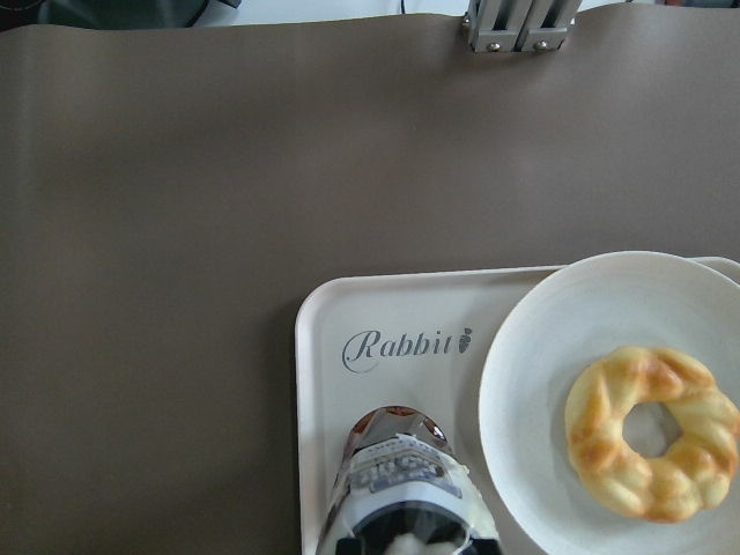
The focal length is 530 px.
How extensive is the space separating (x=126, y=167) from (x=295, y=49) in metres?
0.150

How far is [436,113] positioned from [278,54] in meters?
0.124

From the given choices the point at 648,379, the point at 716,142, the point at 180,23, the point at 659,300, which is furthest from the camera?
the point at 180,23

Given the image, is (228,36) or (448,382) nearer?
(448,382)

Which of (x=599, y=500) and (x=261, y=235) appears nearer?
(x=599, y=500)

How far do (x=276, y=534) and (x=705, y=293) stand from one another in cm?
31.3

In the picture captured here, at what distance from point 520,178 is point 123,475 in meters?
0.336

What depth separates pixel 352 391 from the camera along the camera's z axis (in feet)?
1.164

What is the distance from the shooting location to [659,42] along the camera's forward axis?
1.255ft

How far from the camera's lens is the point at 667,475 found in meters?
0.313

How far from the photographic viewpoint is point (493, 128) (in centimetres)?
37.8

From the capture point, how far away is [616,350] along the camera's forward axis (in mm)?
331

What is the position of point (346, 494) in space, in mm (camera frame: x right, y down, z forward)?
(-10, 88, 215)

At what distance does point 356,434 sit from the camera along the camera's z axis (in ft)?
1.033

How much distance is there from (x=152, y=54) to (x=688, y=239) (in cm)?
40.4

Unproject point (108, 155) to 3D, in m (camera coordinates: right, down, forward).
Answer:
(-0.191, -0.087, 0.387)

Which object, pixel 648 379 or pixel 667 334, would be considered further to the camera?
pixel 667 334

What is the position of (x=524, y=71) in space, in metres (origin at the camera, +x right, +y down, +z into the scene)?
(0.110, -0.147, 0.384)

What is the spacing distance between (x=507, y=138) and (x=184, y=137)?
0.231 metres

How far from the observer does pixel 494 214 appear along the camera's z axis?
0.369 metres

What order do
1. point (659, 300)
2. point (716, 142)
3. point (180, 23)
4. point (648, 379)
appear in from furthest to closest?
point (180, 23)
point (716, 142)
point (659, 300)
point (648, 379)

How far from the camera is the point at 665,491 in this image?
311mm

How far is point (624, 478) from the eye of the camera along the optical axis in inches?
12.32
